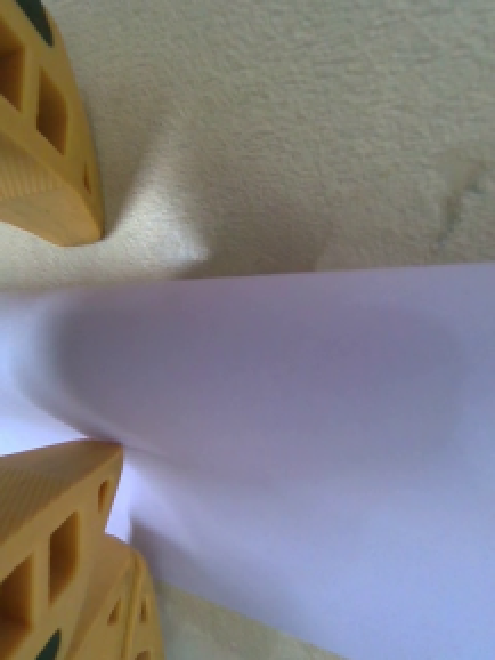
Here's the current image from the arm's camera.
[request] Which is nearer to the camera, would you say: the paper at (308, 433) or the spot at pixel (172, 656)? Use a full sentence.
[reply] Checking the paper at (308, 433) against the spot at pixel (172, 656), the one with less depth is the paper at (308, 433).
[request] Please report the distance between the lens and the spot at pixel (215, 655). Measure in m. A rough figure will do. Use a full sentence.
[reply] Looking through the camera, the spot at pixel (215, 655) is about 0.10 m away.
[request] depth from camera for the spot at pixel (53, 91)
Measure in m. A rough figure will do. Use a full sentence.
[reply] The camera sees the spot at pixel (53, 91) at a depth of 0.07 m.
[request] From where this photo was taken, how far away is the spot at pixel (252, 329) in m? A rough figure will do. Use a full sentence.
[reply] The depth of the spot at pixel (252, 329) is 0.07 m.
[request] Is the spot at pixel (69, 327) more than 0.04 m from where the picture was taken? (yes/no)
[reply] yes
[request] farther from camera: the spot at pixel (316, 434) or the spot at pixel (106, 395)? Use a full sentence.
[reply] Of the two, the spot at pixel (316, 434) and the spot at pixel (106, 395), the farther is the spot at pixel (106, 395).
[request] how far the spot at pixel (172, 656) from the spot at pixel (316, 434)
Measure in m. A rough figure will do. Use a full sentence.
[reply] The distance of the spot at pixel (172, 656) from the spot at pixel (316, 434) is about 0.09 m.
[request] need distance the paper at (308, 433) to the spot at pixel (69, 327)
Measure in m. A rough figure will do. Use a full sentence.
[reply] Measured in 3D, the distance from the paper at (308, 433) to the spot at pixel (69, 327) is 0.06 m.
